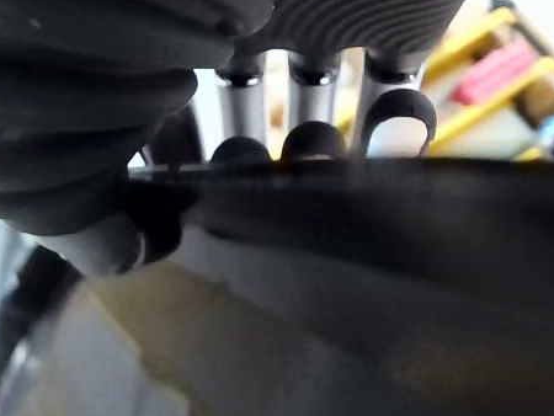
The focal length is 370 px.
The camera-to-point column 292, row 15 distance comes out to 7.3 cm.
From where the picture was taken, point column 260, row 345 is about 8.0 cm away.
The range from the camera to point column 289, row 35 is 8.1 cm.
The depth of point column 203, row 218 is 7.9 cm.
